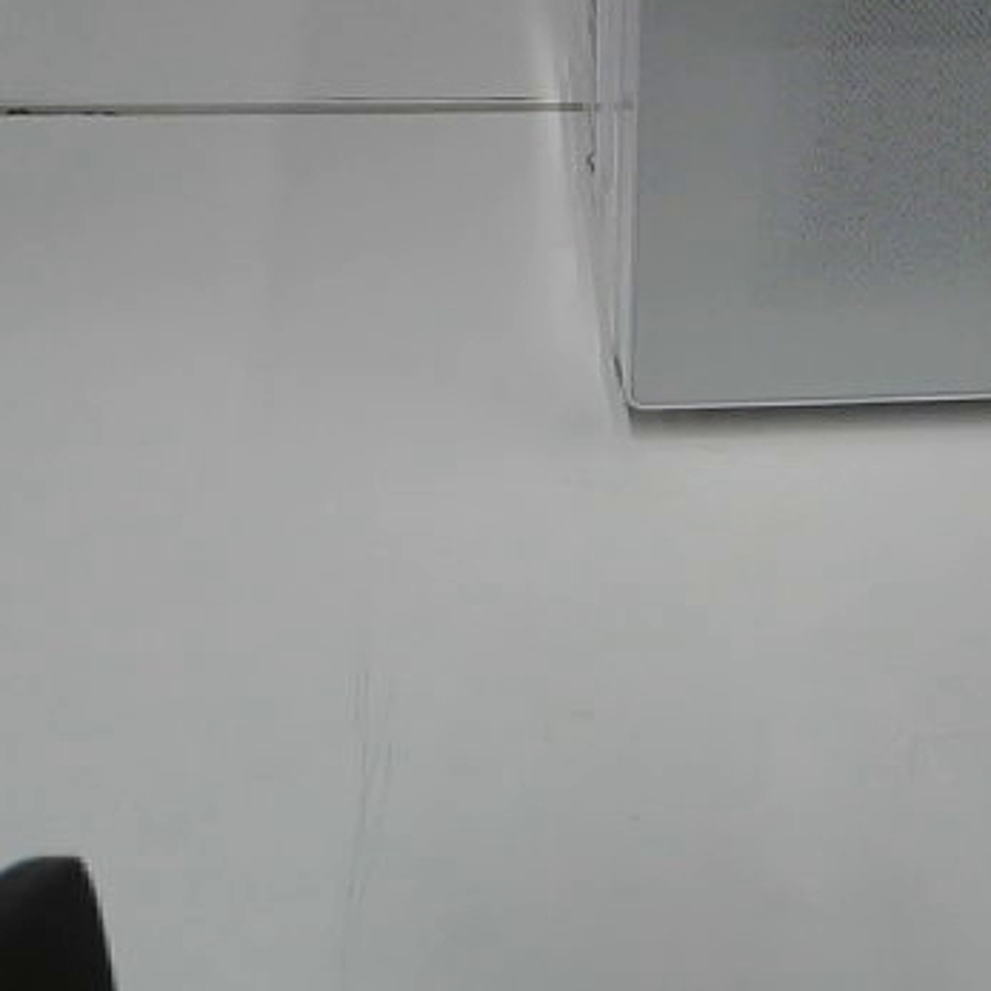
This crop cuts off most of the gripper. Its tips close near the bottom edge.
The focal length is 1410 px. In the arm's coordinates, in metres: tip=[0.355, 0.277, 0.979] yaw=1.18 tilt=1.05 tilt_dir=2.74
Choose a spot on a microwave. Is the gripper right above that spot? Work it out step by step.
Microwave: pixel (878, 181)
Where the gripper would land: below the image
Error right in the image ≈ 0.071 m
Error up in the image ≈ 0.346 m
Image right, in the arm's axes = (cos(yaw), sin(yaw)) = (cos(1.18), sin(1.18)) = (0.381, 0.925)
Image up, in the arm's axes = (-sin(yaw), cos(yaw)) = (-0.925, 0.381)
Move = error right × image right + error up × image up = 0.071 × (0.381, 0.925) + 0.346 × (-0.925, 0.381) = (-0.293, 0.198) m
New position = tip + move = (0.355, 0.277) + (-0.293, 0.198) = (0.062, 0.475) m
Length of the move = √((-0.293)² + 0.198²) = 0.354 m
Lined up (within 0.02 m)? 0.354 ≥ 0.02, so no
